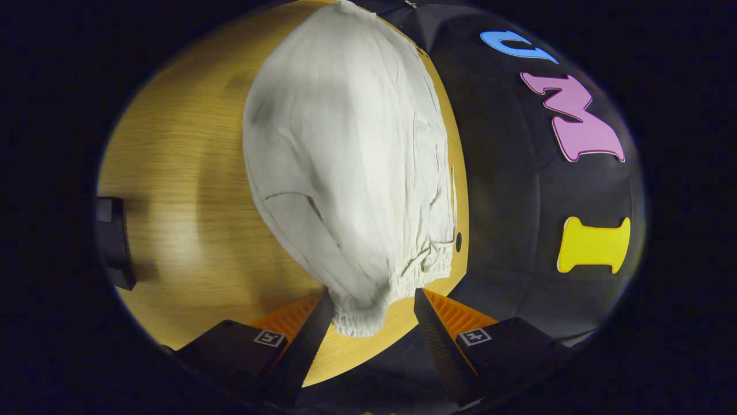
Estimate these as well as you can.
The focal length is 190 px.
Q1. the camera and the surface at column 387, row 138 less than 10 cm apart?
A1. No

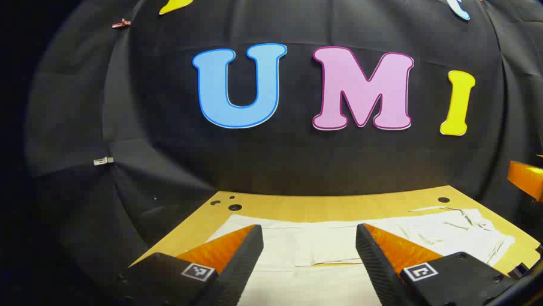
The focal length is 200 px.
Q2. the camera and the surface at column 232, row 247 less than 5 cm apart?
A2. No

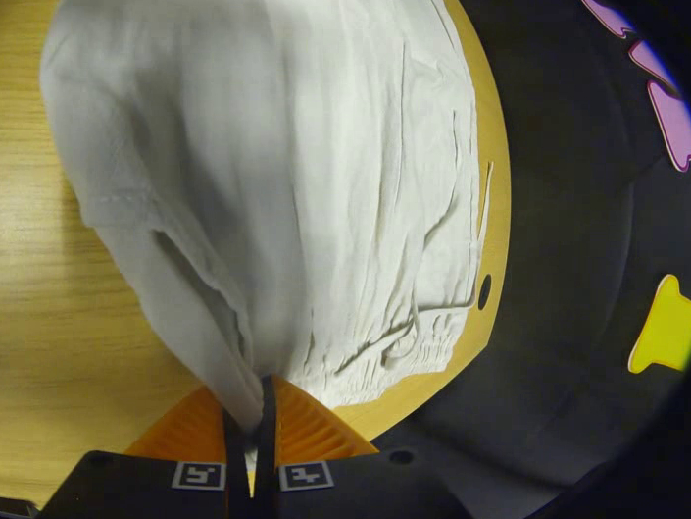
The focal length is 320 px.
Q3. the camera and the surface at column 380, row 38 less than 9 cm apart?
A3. No

